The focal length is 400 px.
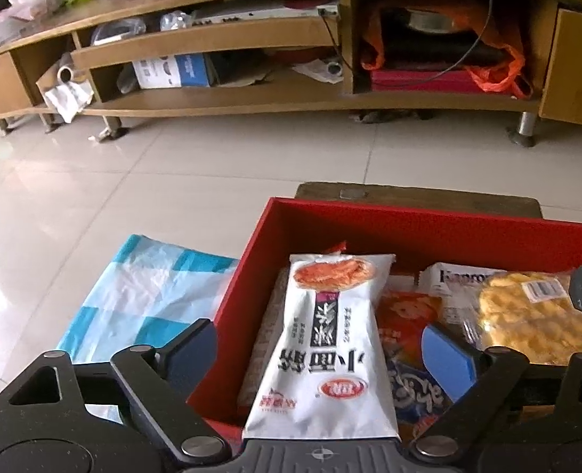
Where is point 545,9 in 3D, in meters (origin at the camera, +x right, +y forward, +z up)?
(0.484, 0.565, 0.447)

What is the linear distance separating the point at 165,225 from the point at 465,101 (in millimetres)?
662

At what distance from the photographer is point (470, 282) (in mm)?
282

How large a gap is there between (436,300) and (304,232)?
114 millimetres

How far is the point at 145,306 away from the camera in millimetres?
327

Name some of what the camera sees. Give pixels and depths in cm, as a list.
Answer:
- wooden TV stand (301, 36): 67.3 cm
- white snack bag (328, 345): 20.3 cm
- red box (429, 217): 27.9 cm
- orange packet (403, 319): 24.6 cm
- blue-and-white checked bag (136, 292): 34.0 cm

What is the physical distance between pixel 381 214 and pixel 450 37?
0.629 meters

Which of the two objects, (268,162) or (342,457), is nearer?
(342,457)

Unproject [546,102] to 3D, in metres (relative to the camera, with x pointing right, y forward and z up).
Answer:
(0.493, 0.632, 0.266)

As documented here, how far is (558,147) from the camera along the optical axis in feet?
2.554

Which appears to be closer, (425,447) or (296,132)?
(425,447)

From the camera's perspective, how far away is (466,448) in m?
0.057

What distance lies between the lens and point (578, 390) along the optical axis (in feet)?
0.215

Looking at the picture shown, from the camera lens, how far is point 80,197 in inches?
36.36

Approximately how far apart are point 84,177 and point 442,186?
2.942ft

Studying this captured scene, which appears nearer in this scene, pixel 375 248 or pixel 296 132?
pixel 375 248

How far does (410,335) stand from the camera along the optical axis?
0.771 ft

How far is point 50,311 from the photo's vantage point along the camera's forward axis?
68.9 centimetres
